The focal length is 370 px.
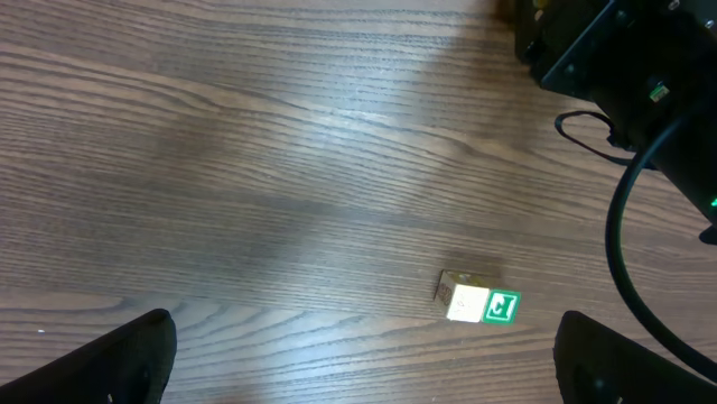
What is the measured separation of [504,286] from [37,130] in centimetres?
37.4

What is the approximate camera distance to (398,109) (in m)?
0.276

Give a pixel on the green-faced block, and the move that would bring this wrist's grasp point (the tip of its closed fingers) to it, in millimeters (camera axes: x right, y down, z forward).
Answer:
(501, 305), offset (117, 51, 202)

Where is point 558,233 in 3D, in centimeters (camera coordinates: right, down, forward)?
(18.1, 2.8, 32.9)

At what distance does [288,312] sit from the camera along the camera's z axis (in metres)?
0.294

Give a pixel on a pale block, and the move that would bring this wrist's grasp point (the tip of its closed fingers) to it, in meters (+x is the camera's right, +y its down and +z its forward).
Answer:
(462,302), offset (0.082, 0.046, 0.194)

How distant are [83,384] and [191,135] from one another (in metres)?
0.215

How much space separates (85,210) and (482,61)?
0.307m

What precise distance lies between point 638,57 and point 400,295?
0.742 feet

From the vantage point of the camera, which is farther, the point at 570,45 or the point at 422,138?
the point at 422,138

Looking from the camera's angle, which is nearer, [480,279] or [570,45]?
[570,45]

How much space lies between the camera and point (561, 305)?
0.348 meters

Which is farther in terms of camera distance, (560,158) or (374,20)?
(560,158)

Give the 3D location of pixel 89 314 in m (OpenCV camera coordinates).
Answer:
(-0.198, 0.082, 0.263)

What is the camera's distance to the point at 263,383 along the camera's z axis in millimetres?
303

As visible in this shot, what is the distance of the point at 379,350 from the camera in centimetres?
31.8

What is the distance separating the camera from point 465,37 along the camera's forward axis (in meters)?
0.274

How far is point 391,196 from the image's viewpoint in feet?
0.951

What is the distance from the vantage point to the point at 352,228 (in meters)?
0.289
